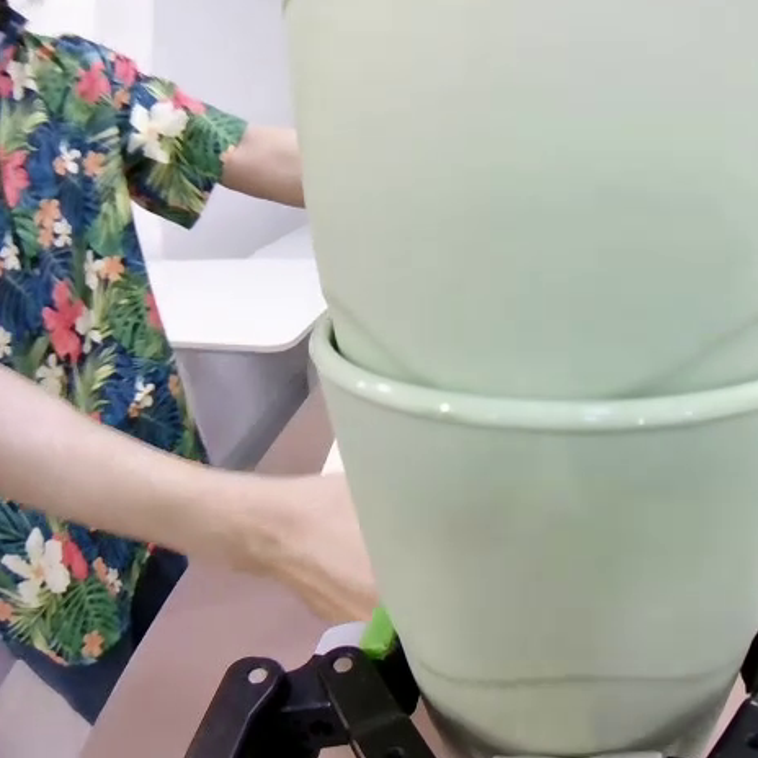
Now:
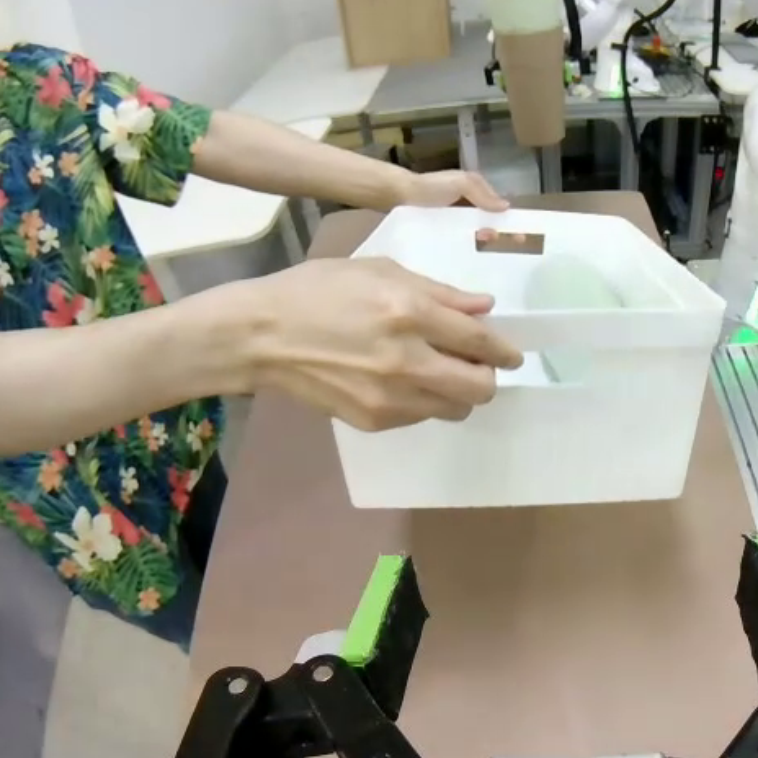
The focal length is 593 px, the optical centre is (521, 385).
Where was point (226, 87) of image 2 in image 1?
[277, 220]
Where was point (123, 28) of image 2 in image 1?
hidden
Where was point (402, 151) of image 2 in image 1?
hidden
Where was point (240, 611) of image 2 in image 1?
[162, 700]
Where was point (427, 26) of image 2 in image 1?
hidden
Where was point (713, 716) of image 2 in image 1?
out of view
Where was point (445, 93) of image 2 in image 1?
hidden
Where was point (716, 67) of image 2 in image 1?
hidden
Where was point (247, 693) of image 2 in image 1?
on the gripper
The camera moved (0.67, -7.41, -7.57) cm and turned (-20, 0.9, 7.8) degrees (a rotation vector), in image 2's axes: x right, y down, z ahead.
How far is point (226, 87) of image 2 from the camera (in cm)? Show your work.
In image 1: (277, 220)
Lens distortion: too large to triangulate
Depth by eye ≈ 213.2 cm
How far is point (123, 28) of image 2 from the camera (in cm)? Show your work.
In image 1: hidden, so can't triangulate
Depth by eye ≈ 137.8 cm
